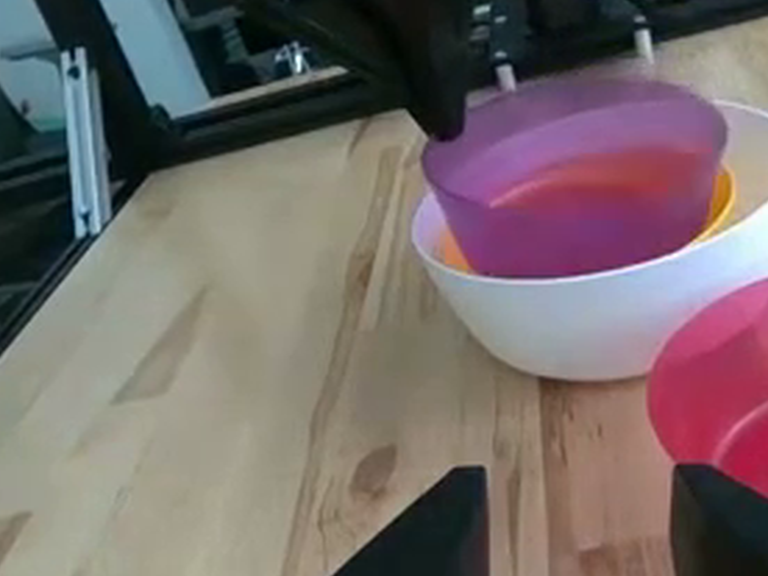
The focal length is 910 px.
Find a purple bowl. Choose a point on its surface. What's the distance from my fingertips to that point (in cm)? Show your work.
Where the fingertips would meet: pixel (593, 500), depth ~ 10.9 cm
Purple bowl: pixel (574, 179), depth ~ 39.2 cm
Ahead = object depth - fingertip depth = 39.2 - 10.9 = 28.3 cm
Right of the fingertips ~ 1.9 cm
Down from the fingertips ~ -9.1 cm
Distance = sqrt(ahead**2 + right**2 + down**2) = sqrt(28.3**2 + 1.9**2 + (-9.1)**2) = 29.8 cm
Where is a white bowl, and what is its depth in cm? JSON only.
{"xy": [580, 326], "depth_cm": 32.3}
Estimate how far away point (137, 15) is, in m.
0.783
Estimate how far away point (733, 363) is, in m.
0.302
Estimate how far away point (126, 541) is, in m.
0.345
